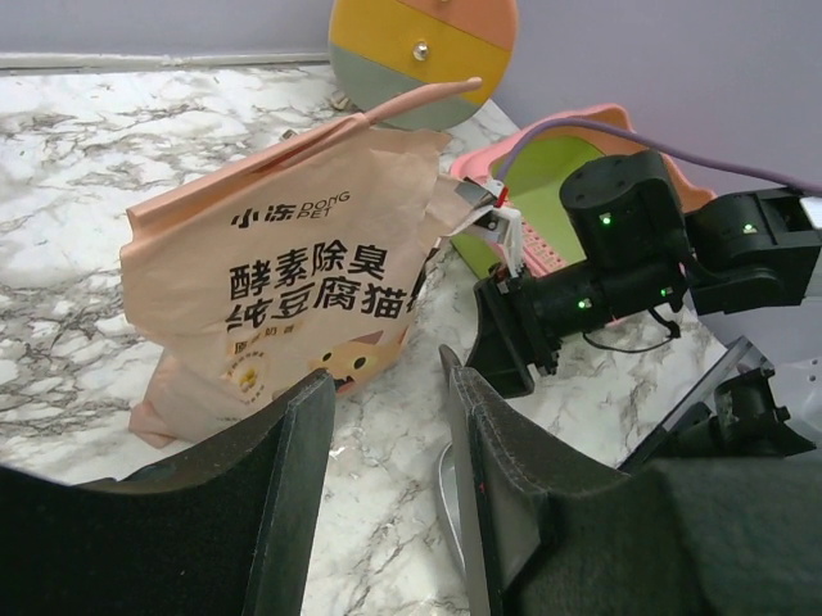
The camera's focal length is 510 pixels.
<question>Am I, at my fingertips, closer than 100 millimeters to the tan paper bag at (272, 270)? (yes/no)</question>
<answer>No.</answer>
